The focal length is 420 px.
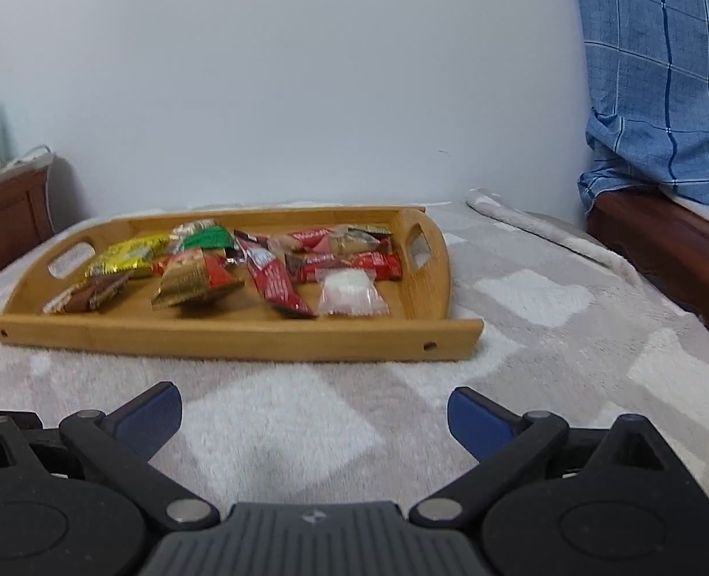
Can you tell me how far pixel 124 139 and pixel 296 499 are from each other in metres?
0.700

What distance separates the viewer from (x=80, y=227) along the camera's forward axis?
0.612 m

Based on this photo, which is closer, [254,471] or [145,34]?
[254,471]

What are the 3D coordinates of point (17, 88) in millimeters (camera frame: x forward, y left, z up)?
(584, 654, 397)

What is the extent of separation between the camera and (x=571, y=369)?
0.814 feet

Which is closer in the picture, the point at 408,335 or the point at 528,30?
the point at 408,335

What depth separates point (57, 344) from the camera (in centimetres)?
25.7

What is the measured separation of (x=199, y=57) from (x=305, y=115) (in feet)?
0.666

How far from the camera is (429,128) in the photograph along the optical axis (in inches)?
25.25

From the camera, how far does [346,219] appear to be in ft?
1.538

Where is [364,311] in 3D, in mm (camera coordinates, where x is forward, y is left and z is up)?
(278, -7, -15)

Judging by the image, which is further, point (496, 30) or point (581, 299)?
point (496, 30)

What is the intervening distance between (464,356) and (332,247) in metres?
0.151

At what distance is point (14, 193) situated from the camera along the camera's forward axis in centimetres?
51.9

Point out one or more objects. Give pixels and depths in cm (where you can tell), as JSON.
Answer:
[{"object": "wooden tray", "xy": [233, 340], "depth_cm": 24.9}, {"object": "clear white sweet", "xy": [348, 291]}, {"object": "yellow packet", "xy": [127, 254], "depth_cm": 36.5}, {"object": "red-and-gold bag", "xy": [194, 278], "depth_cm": 27.9}, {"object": "green packet", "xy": [206, 239]}, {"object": "brown bar", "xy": [93, 293], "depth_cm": 29.0}]

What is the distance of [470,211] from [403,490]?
0.479m

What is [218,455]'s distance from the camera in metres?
0.196

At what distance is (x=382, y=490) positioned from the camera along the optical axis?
0.180 meters
